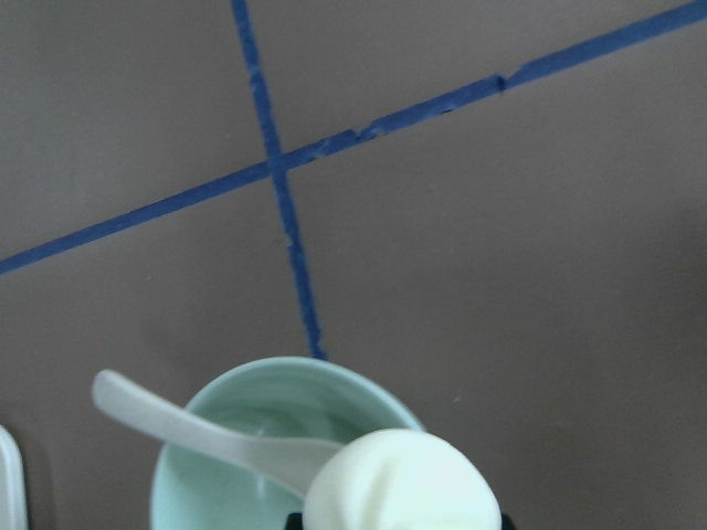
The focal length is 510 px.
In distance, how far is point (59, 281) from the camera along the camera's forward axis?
13.14 inches

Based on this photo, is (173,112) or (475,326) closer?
(475,326)

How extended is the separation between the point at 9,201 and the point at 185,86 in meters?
0.16

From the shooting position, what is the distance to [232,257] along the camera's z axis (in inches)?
11.49

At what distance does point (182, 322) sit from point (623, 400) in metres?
0.23

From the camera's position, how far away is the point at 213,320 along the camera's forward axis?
0.956 feet

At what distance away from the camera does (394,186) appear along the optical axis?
0.26m

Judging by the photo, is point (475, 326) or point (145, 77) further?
point (145, 77)

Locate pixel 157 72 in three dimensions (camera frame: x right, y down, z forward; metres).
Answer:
(-0.126, -0.122, 0.325)

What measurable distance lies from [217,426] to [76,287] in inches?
6.35

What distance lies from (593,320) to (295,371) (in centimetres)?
13.3

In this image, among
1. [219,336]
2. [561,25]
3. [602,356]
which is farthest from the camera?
[219,336]

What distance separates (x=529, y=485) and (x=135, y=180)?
28.0 cm

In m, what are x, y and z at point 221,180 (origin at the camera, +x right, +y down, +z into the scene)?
(-0.078, -0.049, 0.300)

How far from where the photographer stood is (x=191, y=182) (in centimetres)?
30.7

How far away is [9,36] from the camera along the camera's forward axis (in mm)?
377

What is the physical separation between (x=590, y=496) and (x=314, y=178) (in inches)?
7.94

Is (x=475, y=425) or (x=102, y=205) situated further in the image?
(x=102, y=205)

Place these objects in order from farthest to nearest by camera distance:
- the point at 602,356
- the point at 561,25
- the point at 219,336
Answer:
the point at 219,336 → the point at 561,25 → the point at 602,356

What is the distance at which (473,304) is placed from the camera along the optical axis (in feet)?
0.80

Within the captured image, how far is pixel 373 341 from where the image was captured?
0.26 meters

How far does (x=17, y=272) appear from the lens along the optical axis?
0.35 metres

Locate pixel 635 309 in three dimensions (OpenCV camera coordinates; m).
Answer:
(0.122, 0.020, 0.222)
